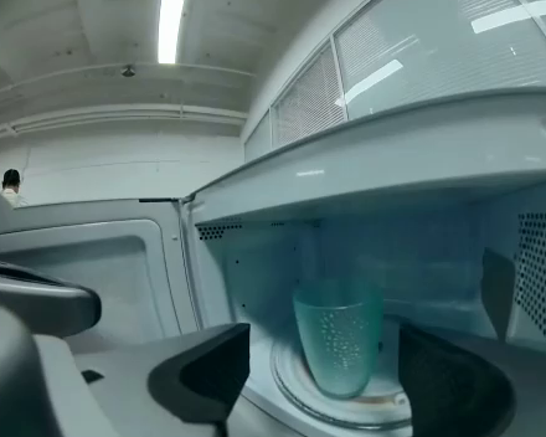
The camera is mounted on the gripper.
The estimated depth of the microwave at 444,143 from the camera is 5.0 cm.
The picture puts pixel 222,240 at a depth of 22.7 cm.
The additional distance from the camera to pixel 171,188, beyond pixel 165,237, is 245.7 cm.
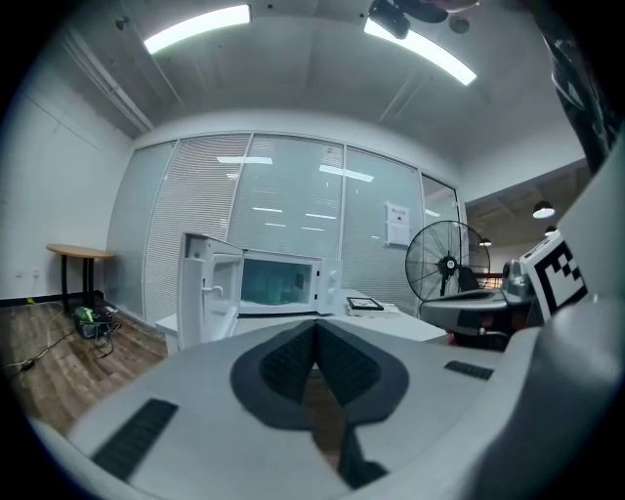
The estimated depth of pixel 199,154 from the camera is 124.1 cm.
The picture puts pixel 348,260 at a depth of 134.0 cm.
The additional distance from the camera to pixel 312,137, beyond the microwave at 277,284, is 79.3 cm.
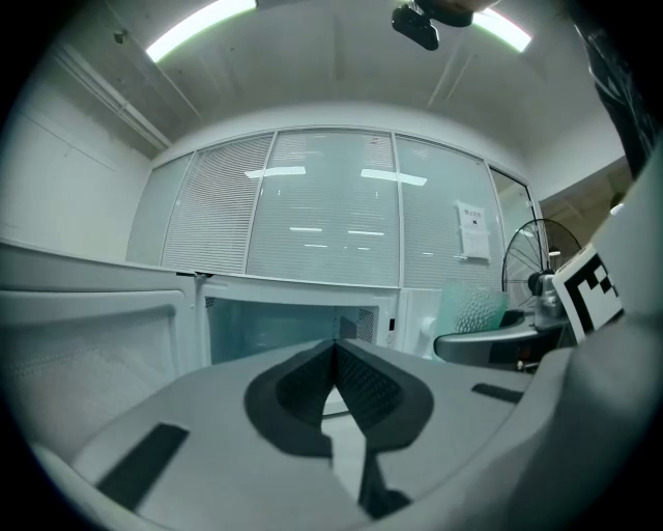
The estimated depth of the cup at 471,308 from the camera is 11.9 cm.
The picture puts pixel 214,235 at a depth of 104.1 cm.
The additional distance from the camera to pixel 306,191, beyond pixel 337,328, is 60.7 cm.
